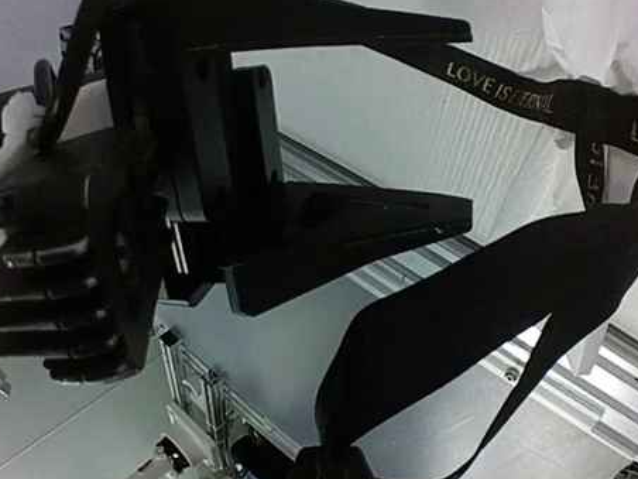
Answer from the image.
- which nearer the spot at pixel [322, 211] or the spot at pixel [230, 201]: the spot at pixel [230, 201]
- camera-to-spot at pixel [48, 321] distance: 60 millimetres
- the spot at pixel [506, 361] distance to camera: 368 millimetres
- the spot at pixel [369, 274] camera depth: 433 millimetres
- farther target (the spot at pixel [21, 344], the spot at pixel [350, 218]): the spot at pixel [350, 218]
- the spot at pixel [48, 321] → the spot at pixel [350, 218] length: 117 millimetres
